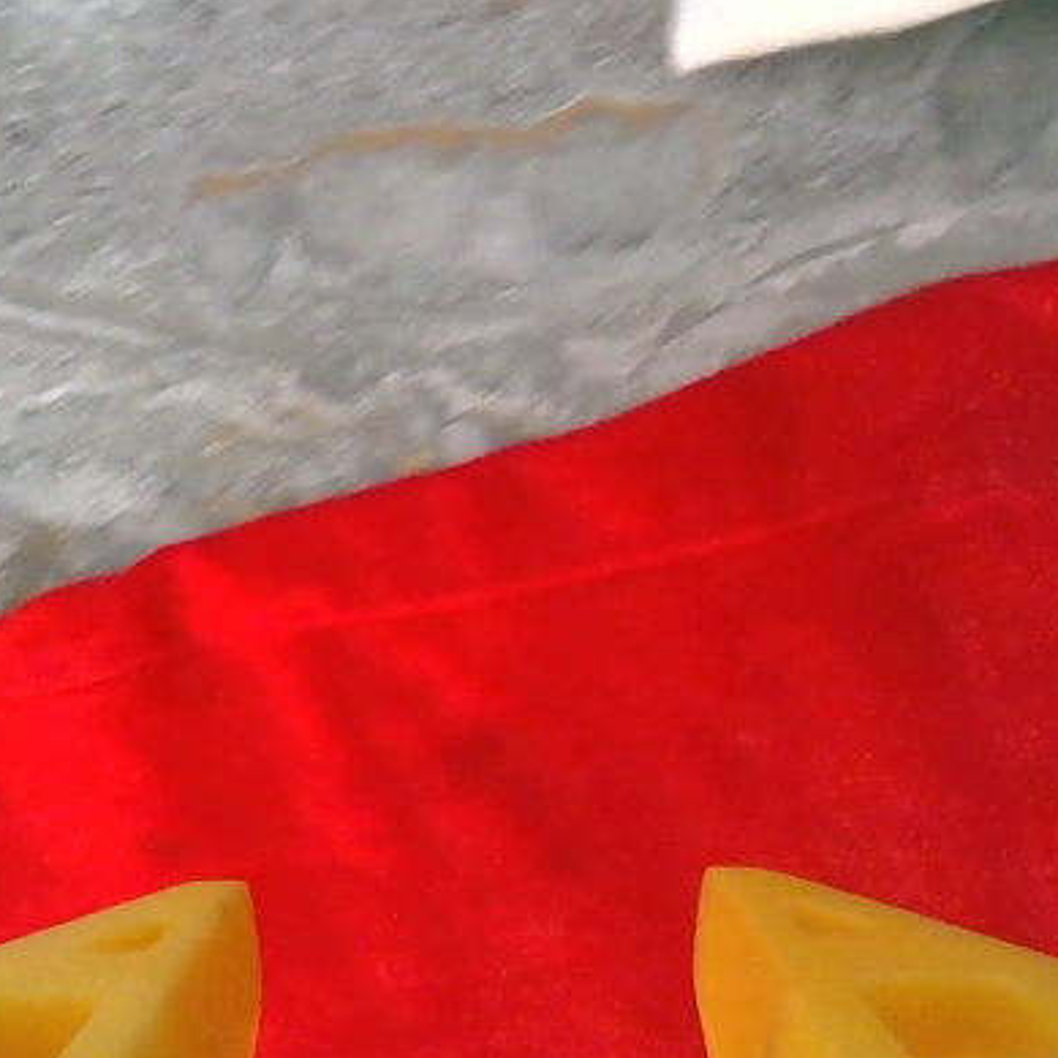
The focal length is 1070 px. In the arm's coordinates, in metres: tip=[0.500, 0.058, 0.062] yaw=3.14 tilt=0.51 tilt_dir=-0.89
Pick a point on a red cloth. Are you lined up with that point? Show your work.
Red cloth: pixel (847, 618)
Going straight down, the gripper lands at: (586, 790)
Offset right in the image ≈ 0.030 m
Offset up in the image ≈ 0.023 m
Image right, in the arm's axes = (cos(yaw), sin(yaw)) = (cos(3.14), sin(3.14)) = (-1.000, 0.002)
Image up, in the arm's axes = (-sin(yaw), cos(yaw)) = (-0.002, -1.000)
Move = offset right × image right + offset up × image up = 0.030 × (-1.000, 0.002) + 0.023 × (-0.002, -1.000) = (-0.030, -0.023) m
Target = tip + move = (0.500, 0.058) + (-0.030, -0.023) = (0.470, 0.035) m
Length of the move = √((-0.030)² + (-0.023)²) = 0.038 m
Lined up (within 0.02 m)? 0.038 ≥ 0.02, so no
